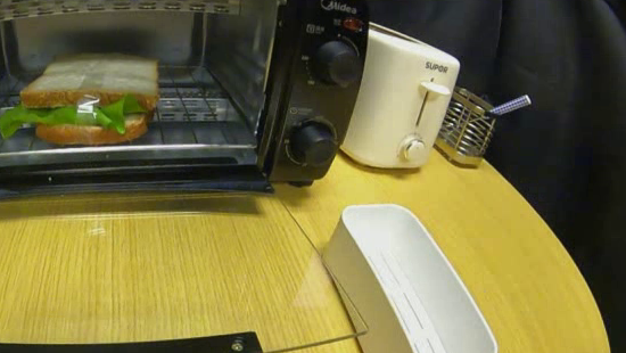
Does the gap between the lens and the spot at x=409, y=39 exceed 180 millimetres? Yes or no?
yes
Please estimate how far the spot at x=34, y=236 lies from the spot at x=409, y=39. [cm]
~42.3 centimetres
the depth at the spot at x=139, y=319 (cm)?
~16.5 centimetres
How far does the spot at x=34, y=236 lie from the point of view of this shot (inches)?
~7.3 inches
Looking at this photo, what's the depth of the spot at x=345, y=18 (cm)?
~22.1 centimetres
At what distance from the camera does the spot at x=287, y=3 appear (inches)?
~8.2 inches
